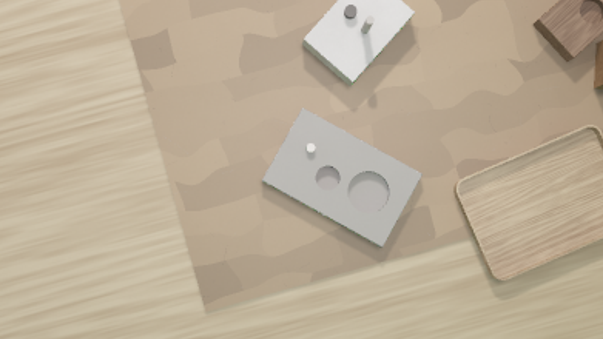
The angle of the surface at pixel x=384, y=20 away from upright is 90 degrees.
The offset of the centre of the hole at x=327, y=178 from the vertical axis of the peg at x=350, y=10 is 14.7 cm.
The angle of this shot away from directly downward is 5 degrees.
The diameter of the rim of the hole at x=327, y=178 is 2.2 cm.
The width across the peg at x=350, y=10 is 1.1 cm.
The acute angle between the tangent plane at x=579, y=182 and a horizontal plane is 0 degrees.
